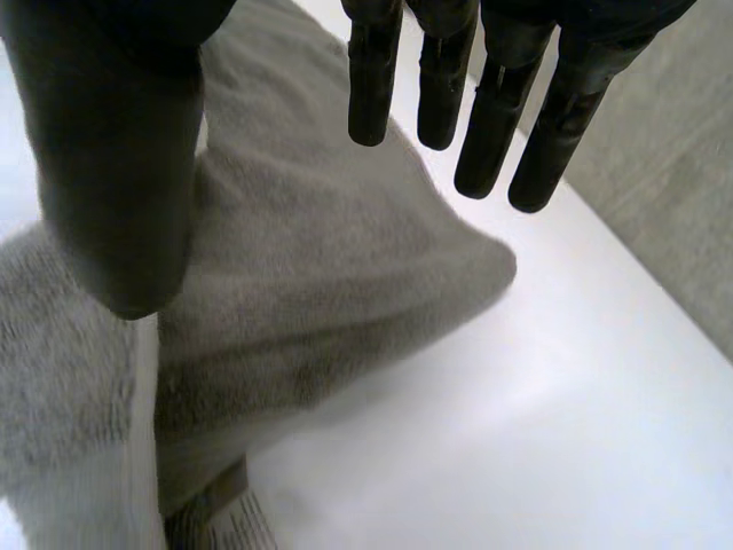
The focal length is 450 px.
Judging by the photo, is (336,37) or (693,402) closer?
(693,402)

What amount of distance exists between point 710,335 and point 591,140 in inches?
11.41

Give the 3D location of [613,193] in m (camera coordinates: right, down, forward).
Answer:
(0.339, -0.106, 0.606)

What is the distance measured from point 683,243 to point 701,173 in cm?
8.4

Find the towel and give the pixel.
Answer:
(308, 298)

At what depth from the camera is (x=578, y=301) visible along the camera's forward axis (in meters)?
0.460

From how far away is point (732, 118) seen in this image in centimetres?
49.9

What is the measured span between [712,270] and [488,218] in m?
0.286

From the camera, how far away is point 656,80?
0.552 m

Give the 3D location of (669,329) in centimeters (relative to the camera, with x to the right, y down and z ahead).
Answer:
(34.8, 6.6, 50.6)

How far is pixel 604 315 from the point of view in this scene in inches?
18.33

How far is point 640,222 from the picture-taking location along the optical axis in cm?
58.3

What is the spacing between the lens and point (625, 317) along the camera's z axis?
1.575 ft

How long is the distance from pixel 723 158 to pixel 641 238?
0.404 ft

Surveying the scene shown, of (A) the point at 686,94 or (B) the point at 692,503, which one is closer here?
(B) the point at 692,503

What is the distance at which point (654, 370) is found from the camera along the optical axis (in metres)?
0.446

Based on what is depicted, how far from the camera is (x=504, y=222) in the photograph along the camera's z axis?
0.496 metres
